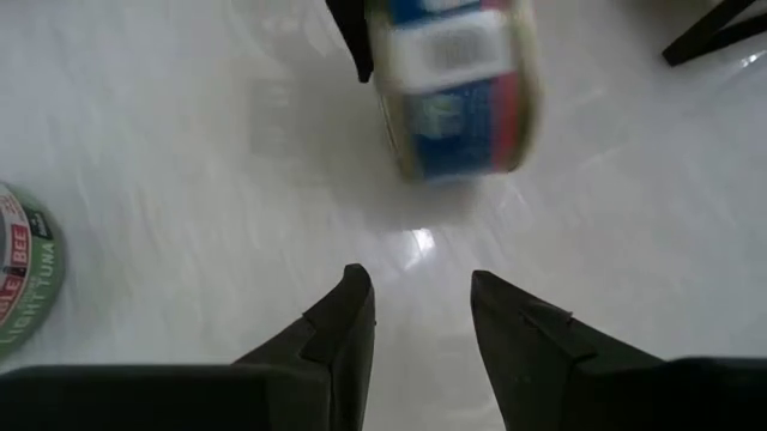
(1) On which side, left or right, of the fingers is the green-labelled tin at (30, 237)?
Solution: Aligning the TCP with the green-labelled tin at (30, 237) requires a shift to the left.
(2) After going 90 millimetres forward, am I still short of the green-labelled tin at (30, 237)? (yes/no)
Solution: no
